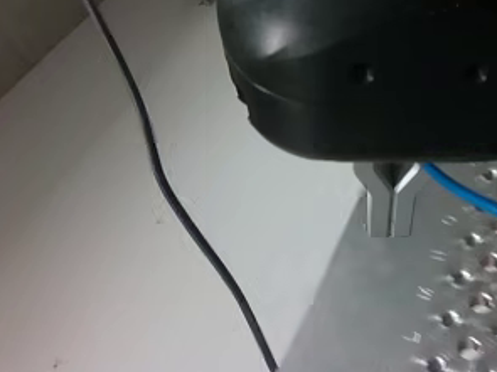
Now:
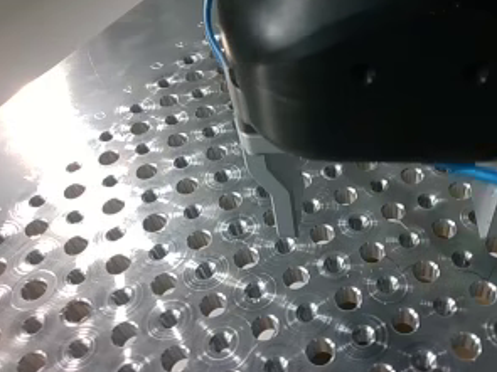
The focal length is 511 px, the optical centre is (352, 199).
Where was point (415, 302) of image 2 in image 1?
out of view
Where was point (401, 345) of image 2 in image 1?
out of view
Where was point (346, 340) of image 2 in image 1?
out of view
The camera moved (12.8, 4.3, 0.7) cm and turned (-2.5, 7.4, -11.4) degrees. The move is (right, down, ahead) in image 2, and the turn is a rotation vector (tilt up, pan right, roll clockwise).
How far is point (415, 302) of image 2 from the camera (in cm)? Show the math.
In image 1: out of view, so can't triangulate
Depth by eye ≈ 16.9 cm
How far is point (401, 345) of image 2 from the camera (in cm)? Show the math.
In image 1: out of view, so can't triangulate
Depth by eye ≈ 16.0 cm
